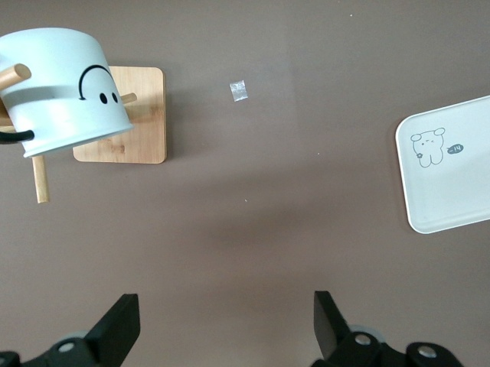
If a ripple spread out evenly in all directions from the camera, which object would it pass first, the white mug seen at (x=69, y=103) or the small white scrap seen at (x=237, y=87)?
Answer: the white mug
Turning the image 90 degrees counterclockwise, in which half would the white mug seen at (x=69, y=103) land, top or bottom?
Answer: bottom
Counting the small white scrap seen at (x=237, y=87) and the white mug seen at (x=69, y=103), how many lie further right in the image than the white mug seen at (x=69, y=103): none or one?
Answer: one
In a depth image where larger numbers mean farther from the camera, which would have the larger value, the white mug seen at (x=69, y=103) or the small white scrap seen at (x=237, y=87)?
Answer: the small white scrap
